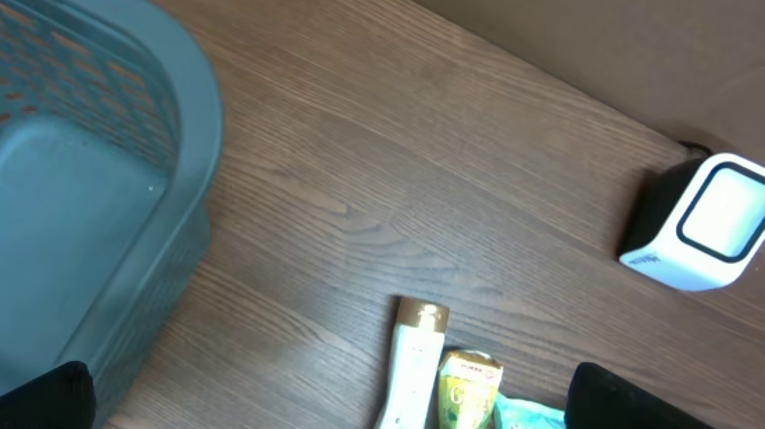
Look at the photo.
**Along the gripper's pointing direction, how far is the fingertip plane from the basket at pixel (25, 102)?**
34.8 centimeters

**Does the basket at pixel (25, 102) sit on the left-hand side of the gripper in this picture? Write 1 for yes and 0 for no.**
1

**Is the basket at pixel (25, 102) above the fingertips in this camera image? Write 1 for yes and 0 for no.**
1

